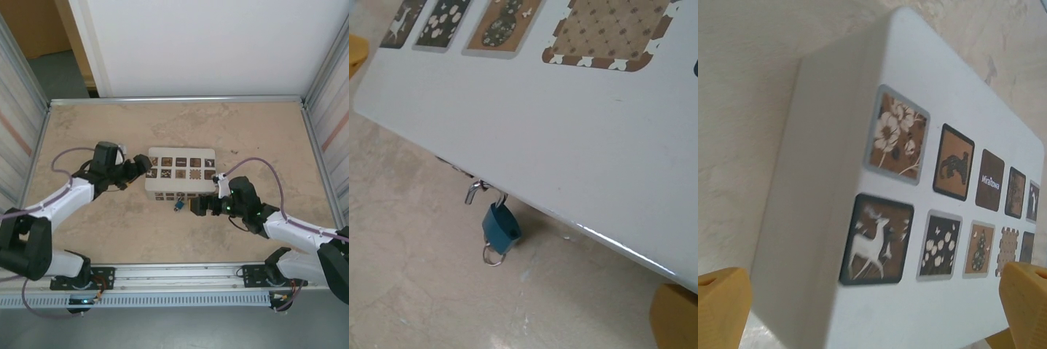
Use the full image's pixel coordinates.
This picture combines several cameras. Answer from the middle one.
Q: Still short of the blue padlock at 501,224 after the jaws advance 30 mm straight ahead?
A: Yep.
